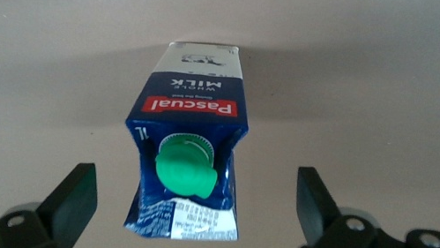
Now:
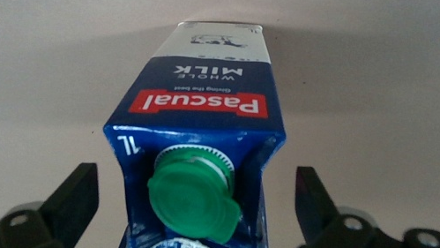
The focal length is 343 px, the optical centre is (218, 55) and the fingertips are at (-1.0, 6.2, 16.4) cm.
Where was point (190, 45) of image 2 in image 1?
[181, 63]
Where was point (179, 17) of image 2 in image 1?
[170, 38]
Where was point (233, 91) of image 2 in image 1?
[214, 98]
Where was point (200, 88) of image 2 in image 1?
[190, 96]
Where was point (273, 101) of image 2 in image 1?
[242, 106]
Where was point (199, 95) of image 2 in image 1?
[190, 101]
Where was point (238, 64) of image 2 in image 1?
[218, 79]
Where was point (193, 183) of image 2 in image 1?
[187, 158]
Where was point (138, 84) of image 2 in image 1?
[146, 92]
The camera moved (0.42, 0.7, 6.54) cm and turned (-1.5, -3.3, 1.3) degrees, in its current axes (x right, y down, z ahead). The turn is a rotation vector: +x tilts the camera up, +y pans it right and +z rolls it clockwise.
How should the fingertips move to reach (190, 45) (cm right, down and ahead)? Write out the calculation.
Same point in image 1: (181, 63)
Lens distortion: small, but the parallax is too slight for a reliable depth
Depth: about 22.9 cm
Right of the camera = (x - centre x) * depth / focal length = (190 - 218) * 22.9 / 343 = -1.9 cm
Down from the camera = (y - centre y) * depth / focal length = (45 - 55) * 22.9 / 343 = -0.7 cm
Offset = (right, down, depth) - fingertips = (-1.9, -0.7, 22.9) - (-1.0, 6.2, 16.4) = (-0.9, -6.9, 6.5) cm
Would closing now pinch that exact spot? no
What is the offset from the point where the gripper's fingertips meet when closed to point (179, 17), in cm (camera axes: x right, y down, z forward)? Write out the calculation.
Same point in image 1: (170, 38)
Lens distortion: small
Corrected for the turn = (170, 38) rotated by (1.5, 3.3, -1.3) degrees = (189, 30)
Shift in y = 30 - 17 = 13 px
Pixels from centre = 30 - 55 = -25 px
Depth = (focal length * move down - pixels from centre * move ahead) / shift = (343 * 0.7 - (-25) * 6.54) / 13 = (240.1 - (-163.5)) / 13 = 403.6 / 13 = 31.0 cm
Right of the camera = (x - centre x) * depth / focal length = (179 - 218) * 31.0 / 343 = -3.5 cm
Down from the camera = (y - centre y) * depth / focal length = (17 - 55) * 31.0 / 343 = -3.4 cm
Offset = (right, down, depth) - fingertips = (-3.5, -3.4, 31.0) - (-1.0, 6.2, 16.4) = (-2.5, -9.6, 14.6) cm
Would closing now pinch that exact spot? no
